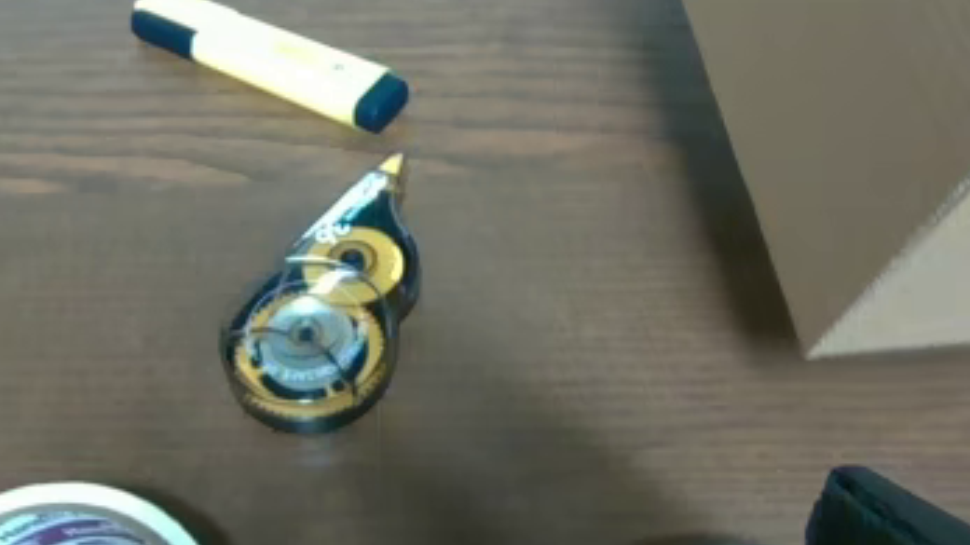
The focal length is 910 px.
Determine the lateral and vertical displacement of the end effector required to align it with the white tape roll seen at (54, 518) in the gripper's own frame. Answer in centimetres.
The sideways and vertical offset from the gripper's axis to the white tape roll seen at (54, 518) is 7.5 centimetres left and 8.7 centimetres down.

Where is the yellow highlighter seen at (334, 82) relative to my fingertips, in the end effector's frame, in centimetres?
It's 1.7 centimetres left, 3.3 centimetres down and 23.1 centimetres forward.

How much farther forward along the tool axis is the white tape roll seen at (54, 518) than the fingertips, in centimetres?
Around 8.3 centimetres forward.

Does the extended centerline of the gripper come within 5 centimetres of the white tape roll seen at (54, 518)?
Nope.

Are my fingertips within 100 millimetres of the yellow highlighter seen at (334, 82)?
Nope.

